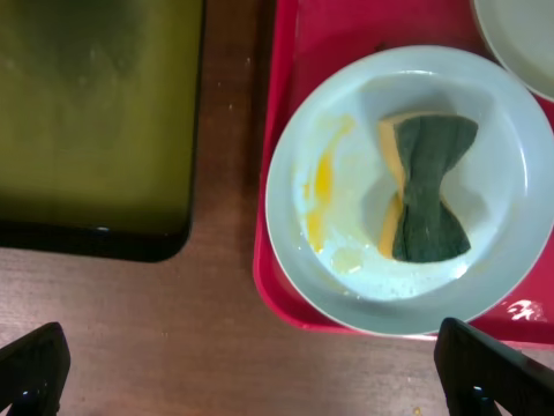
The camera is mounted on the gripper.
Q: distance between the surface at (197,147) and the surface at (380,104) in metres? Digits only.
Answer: 0.124
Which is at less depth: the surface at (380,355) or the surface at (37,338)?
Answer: surface at (37,338)
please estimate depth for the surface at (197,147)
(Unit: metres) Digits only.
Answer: 0.251
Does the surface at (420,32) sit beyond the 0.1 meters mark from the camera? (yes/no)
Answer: yes
